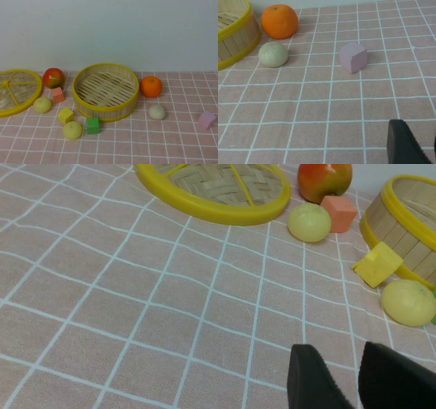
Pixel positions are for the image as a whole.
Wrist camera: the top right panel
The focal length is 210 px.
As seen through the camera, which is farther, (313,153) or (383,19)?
(383,19)

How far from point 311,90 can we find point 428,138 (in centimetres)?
18.3

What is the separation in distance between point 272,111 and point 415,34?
12.12 inches

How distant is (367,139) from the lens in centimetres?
25.7

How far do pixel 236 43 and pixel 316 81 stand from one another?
181mm

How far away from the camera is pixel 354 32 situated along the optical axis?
44.3 cm

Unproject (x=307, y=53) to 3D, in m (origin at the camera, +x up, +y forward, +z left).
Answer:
(0.057, 0.411, 0.038)

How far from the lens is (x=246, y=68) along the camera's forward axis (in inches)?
15.87

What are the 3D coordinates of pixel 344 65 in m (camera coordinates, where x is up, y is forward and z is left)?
(0.029, 0.353, -0.031)

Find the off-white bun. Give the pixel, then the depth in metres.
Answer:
(273, 54), 0.375 metres

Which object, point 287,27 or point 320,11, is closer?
point 287,27

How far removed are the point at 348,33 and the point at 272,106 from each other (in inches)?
9.02

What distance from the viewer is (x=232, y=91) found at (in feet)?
1.178

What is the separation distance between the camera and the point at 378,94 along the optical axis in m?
0.308

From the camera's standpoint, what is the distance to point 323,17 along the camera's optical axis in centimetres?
51.4

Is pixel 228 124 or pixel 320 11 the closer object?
pixel 228 124

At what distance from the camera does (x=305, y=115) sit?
0.982 ft

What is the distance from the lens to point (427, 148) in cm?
23.7
